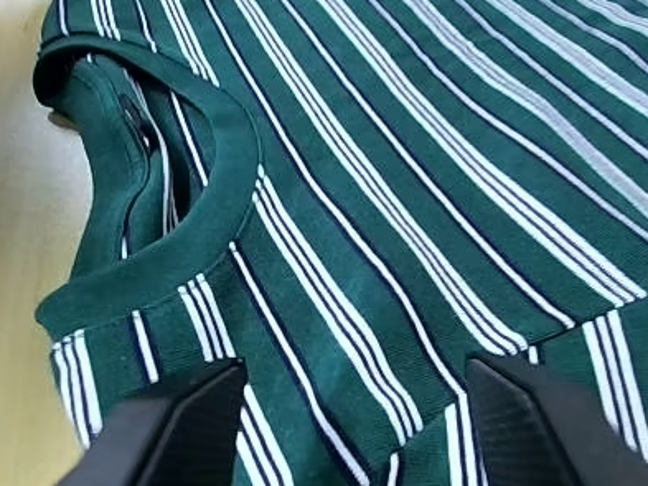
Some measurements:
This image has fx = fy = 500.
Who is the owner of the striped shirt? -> The photo cannot tell.
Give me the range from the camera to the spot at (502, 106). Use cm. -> 21.7
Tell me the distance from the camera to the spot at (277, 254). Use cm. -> 18.0
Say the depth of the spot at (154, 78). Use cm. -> 25.3
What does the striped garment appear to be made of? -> Knitted fabric, possibly cotton.
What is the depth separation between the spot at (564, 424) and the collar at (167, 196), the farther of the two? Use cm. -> 14.0
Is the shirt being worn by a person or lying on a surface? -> Lying on a surface.
